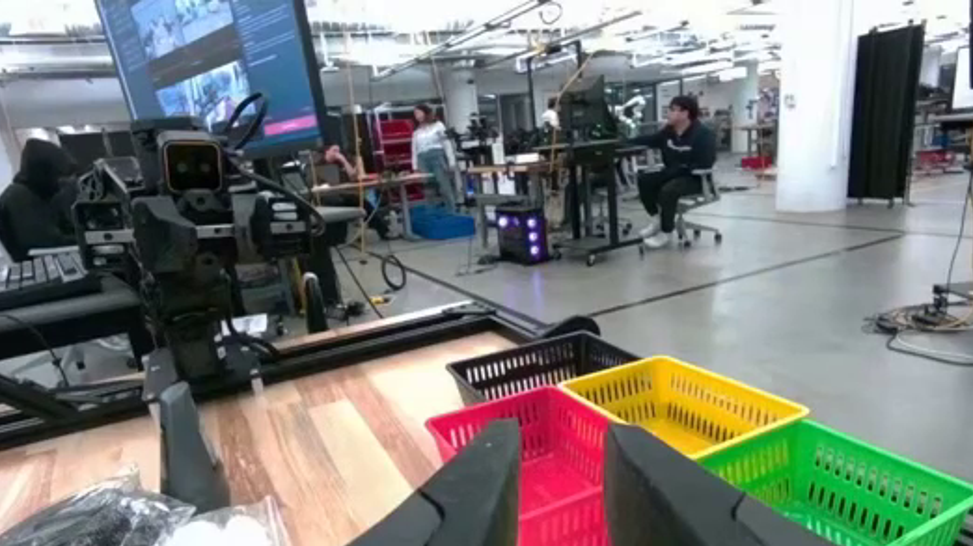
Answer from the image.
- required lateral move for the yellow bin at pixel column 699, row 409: Right.
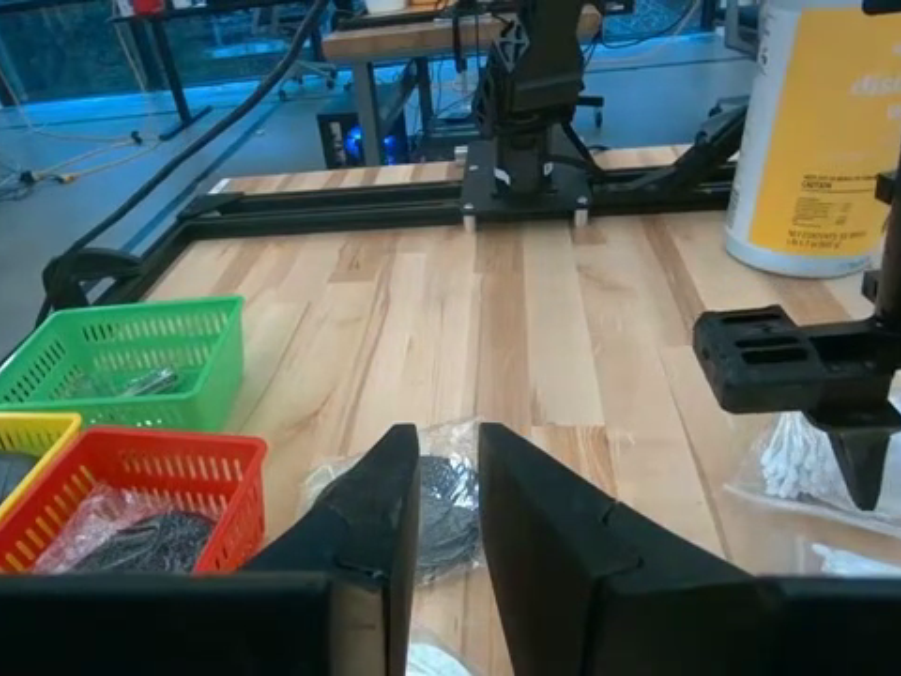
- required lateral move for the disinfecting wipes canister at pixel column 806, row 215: Right.
